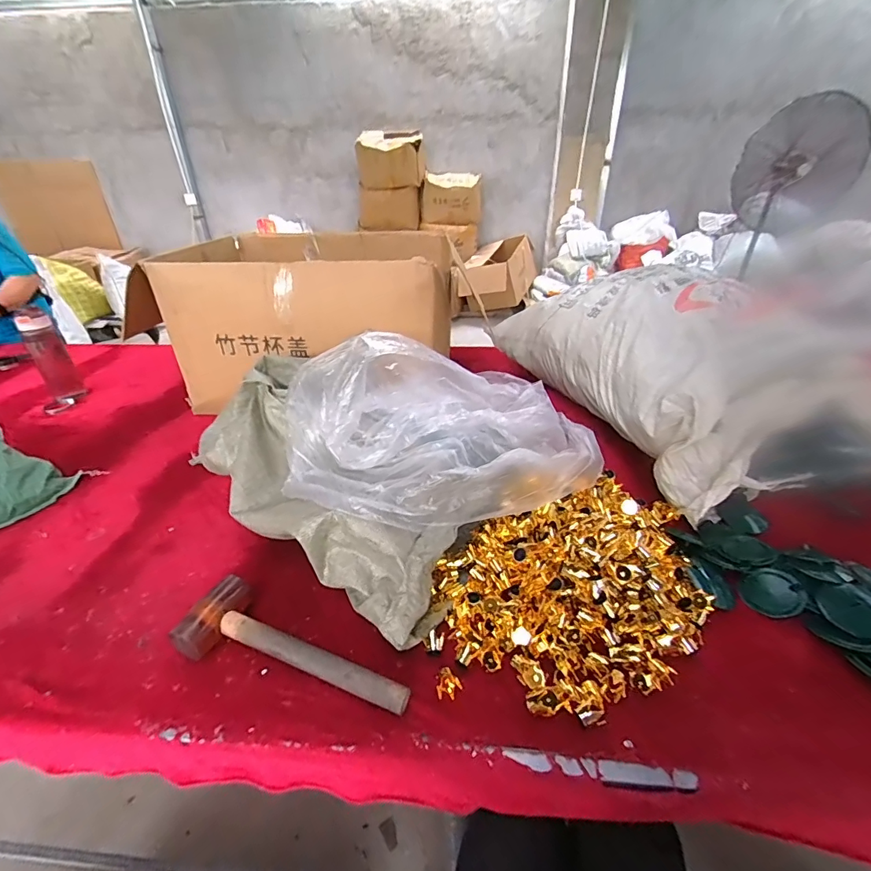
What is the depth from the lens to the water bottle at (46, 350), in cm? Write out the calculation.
Opposite edges: (26, 308), (75, 403)
Real size across the line of sight ≈ 29.2 cm
Size in pixels = √((75 - 26)² + (403 - 308)²) = 107 px
Focal length ≈ 440 px
Depth = focal length × real size / size in pixels = 440 × 29.2 / 107 = 120.1 cm
